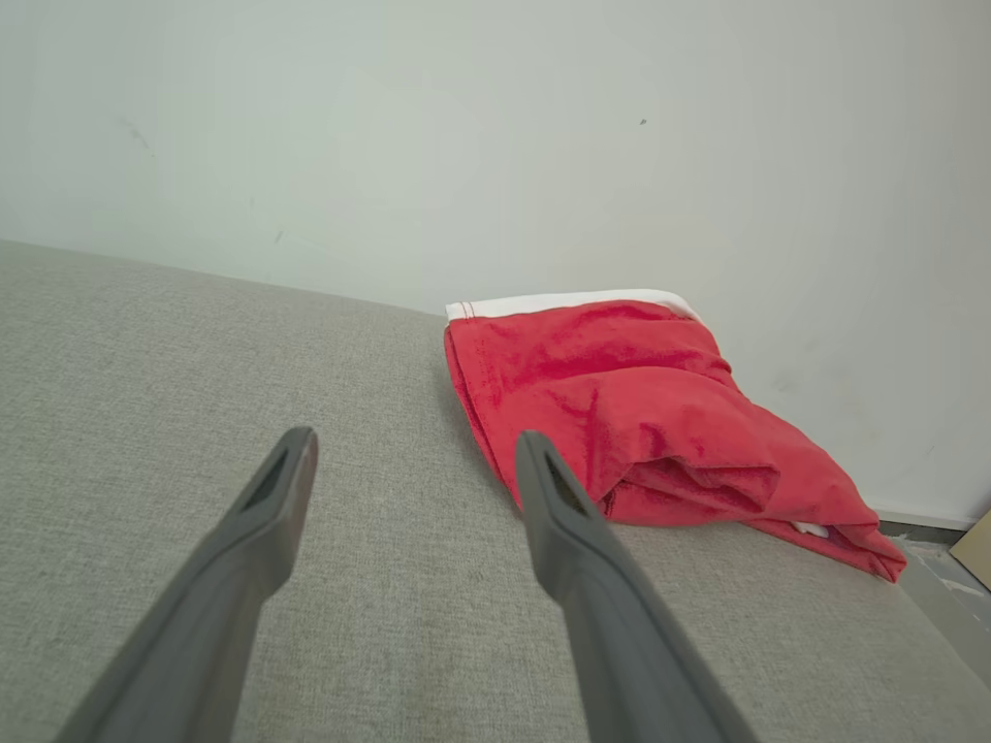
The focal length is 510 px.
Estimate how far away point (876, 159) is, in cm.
55.7
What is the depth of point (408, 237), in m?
0.595
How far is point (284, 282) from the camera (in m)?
0.619
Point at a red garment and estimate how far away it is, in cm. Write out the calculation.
Position in the image: (603, 373)
Endpoints: (659, 525), (701, 326)
Size in pixels = sqrt((701 - 659)**2 + (525 - 326)**2) = 203 px
Physical size ~ 11.4 cm
Distance from the camera = focal length * physical size / size in pixels = 510 * 11.4 / 203 = 28.6 cm
